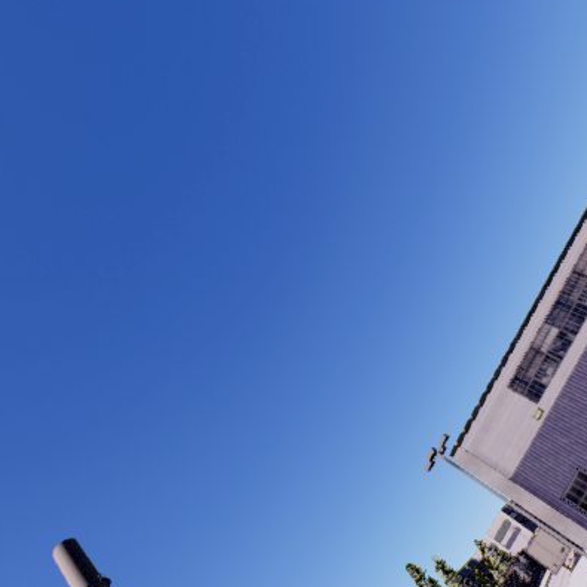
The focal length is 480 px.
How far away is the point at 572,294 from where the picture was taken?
2037 cm

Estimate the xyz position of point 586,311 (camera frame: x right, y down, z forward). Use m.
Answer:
(12.94, 0.85, 19.92)

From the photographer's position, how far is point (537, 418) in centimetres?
1984

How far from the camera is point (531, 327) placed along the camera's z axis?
2093 centimetres

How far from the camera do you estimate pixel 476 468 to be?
820 inches

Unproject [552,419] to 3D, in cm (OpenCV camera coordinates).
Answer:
(1135, 555, 1966)

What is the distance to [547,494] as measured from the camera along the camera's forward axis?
754 inches

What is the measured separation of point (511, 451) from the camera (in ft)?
66.6

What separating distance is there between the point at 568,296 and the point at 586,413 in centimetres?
515

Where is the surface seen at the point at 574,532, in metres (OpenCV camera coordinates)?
(11.55, 9.80, 18.16)

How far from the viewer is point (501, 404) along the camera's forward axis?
2097 cm

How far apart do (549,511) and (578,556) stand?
2734 cm

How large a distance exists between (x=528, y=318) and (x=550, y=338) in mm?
1263

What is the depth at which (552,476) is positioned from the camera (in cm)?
1921

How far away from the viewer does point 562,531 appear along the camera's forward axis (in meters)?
18.4
